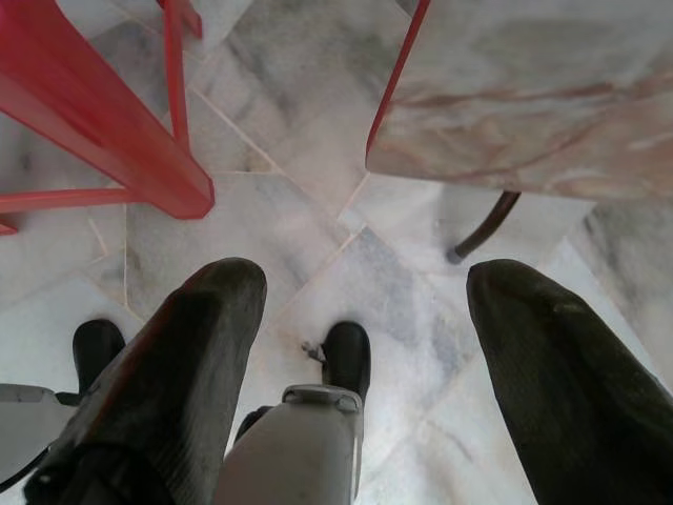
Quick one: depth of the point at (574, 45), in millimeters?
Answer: Around 200 mm.
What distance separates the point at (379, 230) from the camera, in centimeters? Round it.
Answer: Around 68 cm.
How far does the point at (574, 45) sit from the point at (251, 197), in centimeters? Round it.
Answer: Around 53 cm.
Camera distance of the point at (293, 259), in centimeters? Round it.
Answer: Around 67 cm.
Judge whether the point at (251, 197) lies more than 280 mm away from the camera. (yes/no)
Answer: Yes.
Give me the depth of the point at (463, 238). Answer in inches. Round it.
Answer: Around 27 in.
